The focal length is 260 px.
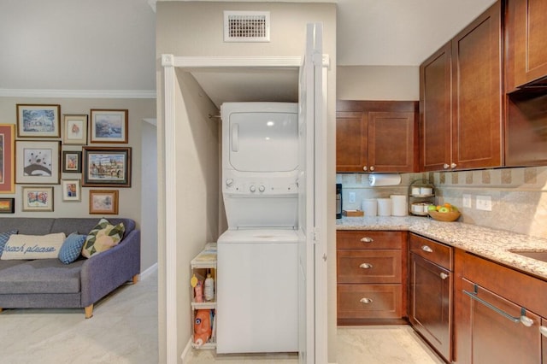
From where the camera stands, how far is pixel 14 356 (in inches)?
75.8

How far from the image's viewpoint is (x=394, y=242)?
7.14ft

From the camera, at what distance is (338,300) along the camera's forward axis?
2.19 m

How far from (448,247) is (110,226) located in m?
3.33

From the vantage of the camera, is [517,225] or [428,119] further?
[428,119]

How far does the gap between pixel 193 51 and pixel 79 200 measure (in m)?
2.81

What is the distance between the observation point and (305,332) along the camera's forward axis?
1296 mm

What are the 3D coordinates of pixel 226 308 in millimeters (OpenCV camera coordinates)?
(-336, 898, 1814)

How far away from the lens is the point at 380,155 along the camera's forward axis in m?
2.51

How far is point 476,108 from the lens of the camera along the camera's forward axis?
1.75m

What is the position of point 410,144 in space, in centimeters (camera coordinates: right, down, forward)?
(133, -36, 249)

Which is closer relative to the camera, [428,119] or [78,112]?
[428,119]

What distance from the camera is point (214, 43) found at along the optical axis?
1624 millimetres

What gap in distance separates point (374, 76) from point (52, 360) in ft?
11.7

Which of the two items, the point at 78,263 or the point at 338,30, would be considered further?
the point at 78,263

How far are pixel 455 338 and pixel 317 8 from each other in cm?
227

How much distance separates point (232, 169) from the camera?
6.68ft

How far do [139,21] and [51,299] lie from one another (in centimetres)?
261

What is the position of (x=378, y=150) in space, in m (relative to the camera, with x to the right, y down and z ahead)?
(1.03, -0.31, 2.51)

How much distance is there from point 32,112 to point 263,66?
3448 millimetres

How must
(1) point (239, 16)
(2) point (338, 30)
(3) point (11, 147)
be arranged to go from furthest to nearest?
(3) point (11, 147), (2) point (338, 30), (1) point (239, 16)

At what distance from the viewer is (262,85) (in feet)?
6.81

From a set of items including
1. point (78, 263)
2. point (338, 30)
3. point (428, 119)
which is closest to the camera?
point (338, 30)
